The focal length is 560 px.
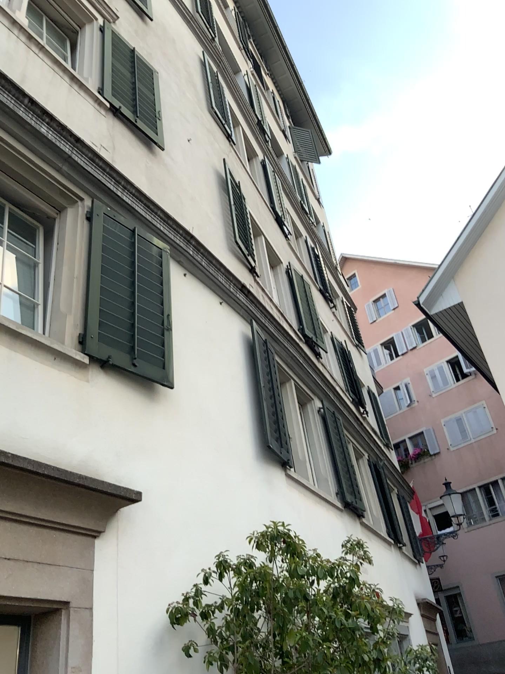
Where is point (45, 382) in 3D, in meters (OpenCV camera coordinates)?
(-1.17, 0.25, 3.18)

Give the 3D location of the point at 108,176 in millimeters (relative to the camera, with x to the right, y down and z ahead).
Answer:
(-1125, -1249, 4394)

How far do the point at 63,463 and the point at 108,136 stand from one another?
3.01 meters

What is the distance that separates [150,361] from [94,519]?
123 centimetres

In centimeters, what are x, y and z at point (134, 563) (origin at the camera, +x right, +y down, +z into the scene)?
(-68, 130, 324)

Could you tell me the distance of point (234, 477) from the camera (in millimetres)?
4632

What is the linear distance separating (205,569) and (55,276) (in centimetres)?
219

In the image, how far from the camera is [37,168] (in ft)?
12.8

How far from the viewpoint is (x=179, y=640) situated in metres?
3.25

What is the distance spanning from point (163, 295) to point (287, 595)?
241 cm

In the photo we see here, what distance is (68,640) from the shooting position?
271 cm

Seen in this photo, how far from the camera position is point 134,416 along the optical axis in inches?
146

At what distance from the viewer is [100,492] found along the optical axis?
10.0 feet

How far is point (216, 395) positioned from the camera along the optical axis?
4.79 meters

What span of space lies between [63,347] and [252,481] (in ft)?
7.29

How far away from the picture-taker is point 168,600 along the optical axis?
334 centimetres

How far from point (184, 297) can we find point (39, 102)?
6.03 feet

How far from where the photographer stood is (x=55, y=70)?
4557 millimetres
